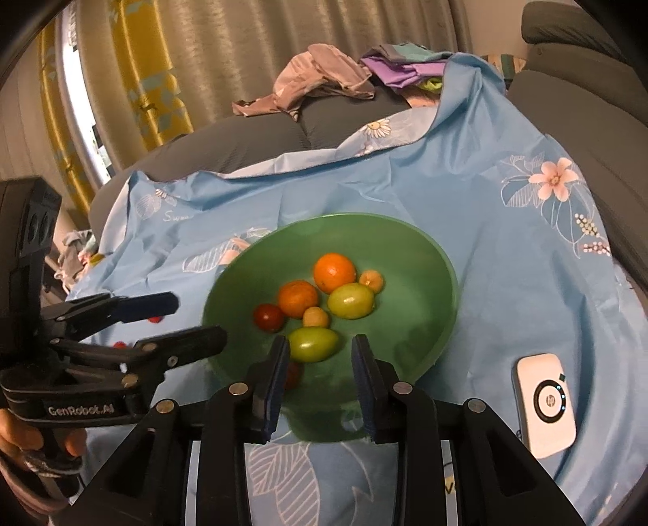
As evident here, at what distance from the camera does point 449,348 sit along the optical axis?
205mm

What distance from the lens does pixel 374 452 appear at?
5.92 inches

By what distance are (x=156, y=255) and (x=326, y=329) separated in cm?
39.4

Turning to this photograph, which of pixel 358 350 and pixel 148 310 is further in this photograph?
pixel 148 310

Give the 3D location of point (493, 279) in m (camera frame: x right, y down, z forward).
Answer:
(0.206, 0.003, 0.250)

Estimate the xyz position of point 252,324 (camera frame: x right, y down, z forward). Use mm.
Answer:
(-72, 49, 248)

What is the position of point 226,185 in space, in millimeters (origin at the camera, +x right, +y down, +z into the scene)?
(-236, -225, 550)

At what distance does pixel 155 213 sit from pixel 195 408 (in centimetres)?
67.2

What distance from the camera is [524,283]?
23.5 centimetres

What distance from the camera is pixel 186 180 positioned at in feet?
1.69

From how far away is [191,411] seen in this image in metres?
0.07

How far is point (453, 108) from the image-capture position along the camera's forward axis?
39.3 centimetres

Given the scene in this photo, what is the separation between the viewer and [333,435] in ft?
0.37

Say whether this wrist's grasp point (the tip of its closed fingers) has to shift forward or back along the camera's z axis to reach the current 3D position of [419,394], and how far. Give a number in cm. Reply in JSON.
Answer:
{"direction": "back", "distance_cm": 5.6}

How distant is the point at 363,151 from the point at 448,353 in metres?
0.47

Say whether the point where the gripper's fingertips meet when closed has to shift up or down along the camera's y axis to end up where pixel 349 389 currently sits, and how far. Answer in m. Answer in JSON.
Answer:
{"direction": "down", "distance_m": 0.058}

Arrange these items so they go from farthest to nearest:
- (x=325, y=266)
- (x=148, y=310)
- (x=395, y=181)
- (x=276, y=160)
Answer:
(x=276, y=160) > (x=395, y=181) > (x=325, y=266) > (x=148, y=310)

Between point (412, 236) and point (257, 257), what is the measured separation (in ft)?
0.52

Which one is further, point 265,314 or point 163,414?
point 265,314

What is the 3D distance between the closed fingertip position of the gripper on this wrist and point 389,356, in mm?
104

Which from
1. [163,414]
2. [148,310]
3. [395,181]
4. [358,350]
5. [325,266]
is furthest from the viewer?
[395,181]

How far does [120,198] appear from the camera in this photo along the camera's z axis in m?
0.52

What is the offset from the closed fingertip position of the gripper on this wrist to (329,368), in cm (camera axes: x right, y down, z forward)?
(0.5, 4.5, 8.4)

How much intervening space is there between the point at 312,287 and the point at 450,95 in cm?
50.4

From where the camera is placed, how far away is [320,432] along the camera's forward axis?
113mm

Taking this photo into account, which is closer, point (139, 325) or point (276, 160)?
point (139, 325)

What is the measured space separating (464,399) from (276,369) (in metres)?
0.17
